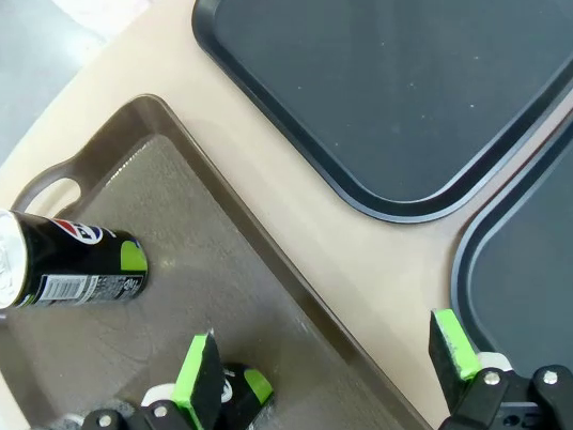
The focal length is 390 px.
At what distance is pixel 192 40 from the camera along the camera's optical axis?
0.288 m

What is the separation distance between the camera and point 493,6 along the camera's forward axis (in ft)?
0.779

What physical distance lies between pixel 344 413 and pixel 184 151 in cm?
21.3

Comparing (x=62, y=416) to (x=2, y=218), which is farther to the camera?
(x=62, y=416)

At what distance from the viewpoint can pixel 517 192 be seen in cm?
22.2

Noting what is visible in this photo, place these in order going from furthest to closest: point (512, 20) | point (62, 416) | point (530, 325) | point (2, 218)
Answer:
point (62, 416) → point (512, 20) → point (530, 325) → point (2, 218)

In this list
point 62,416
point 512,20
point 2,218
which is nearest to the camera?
point 2,218

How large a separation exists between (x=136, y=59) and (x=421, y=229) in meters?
0.266

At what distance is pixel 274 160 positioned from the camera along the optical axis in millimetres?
261

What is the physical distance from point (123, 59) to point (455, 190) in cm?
28.9

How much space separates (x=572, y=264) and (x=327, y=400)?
18.8cm

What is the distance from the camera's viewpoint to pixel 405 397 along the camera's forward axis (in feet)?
0.736

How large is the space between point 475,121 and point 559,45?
0.106 metres

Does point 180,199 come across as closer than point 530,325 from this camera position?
No

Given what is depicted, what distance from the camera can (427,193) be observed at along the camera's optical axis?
236 mm

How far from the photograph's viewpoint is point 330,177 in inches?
9.72

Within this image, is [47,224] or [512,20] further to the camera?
[512,20]

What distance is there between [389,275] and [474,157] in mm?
95

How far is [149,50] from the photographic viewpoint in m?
0.297

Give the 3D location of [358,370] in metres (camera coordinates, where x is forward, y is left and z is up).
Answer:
(0.232, -0.046, -0.099)

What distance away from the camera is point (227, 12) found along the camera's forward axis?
0.282 meters

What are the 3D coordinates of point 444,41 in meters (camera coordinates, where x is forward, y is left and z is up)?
(0.243, -0.113, 0.124)

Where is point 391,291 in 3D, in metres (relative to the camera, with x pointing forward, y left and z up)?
(0.235, -0.066, -0.048)
